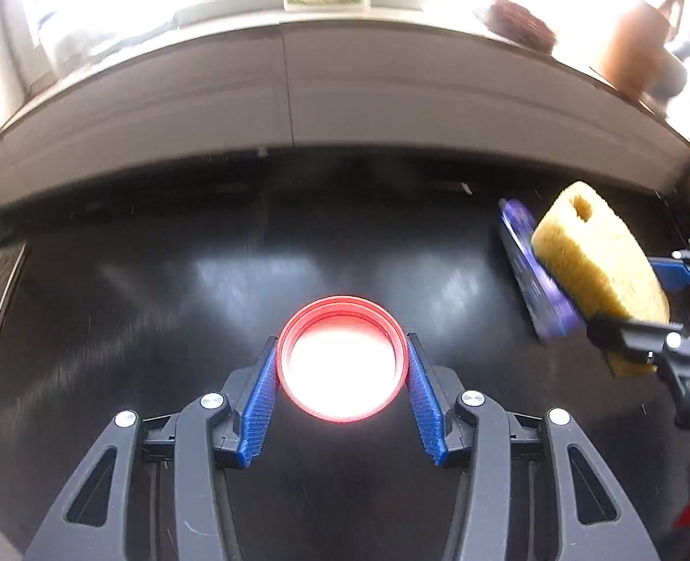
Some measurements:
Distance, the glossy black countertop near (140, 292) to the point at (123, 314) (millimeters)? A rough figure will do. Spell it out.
twenty-nine millimetres

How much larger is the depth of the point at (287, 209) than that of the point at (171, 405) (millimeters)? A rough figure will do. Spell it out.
one hundred millimetres

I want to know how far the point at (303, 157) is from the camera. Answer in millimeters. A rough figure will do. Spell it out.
two hundred eighty-seven millimetres

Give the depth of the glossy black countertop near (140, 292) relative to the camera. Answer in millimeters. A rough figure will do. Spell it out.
two hundred forty-two millimetres

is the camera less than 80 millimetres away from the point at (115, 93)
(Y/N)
N

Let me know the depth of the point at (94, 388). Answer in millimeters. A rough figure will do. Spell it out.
one hundred ninety-one millimetres

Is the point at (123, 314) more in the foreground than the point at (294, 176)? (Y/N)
Y

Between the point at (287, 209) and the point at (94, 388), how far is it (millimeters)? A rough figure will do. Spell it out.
two hundred sixty-three millimetres

